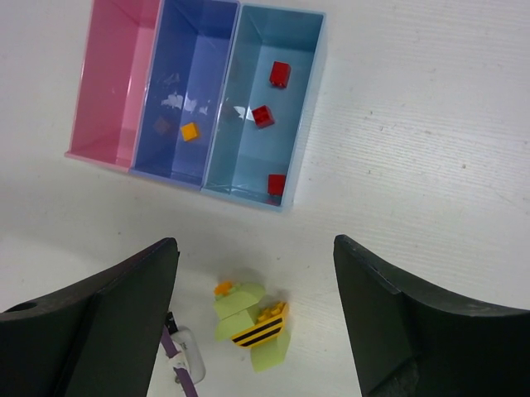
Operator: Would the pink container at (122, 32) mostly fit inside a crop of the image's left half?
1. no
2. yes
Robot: 2
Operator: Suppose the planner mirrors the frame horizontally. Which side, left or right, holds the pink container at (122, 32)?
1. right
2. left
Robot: 1
